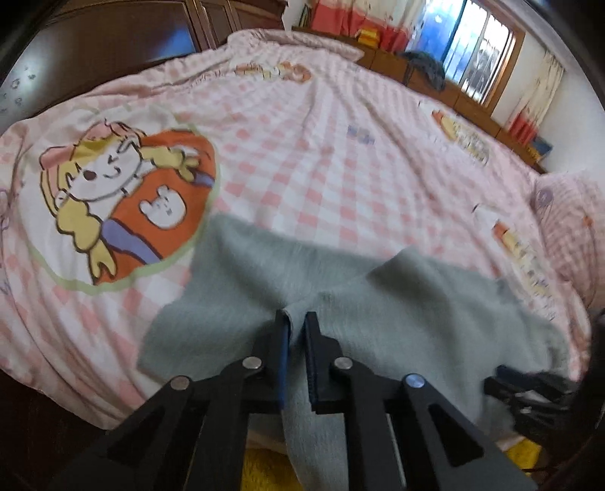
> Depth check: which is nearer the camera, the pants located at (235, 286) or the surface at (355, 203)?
pants located at (235, 286)
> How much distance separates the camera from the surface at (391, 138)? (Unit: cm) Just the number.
41.0
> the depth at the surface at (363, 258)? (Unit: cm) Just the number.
18.1
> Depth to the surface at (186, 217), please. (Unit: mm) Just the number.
167
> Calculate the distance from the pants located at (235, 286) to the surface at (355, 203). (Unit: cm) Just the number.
15.9
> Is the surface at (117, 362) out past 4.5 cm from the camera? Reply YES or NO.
YES.
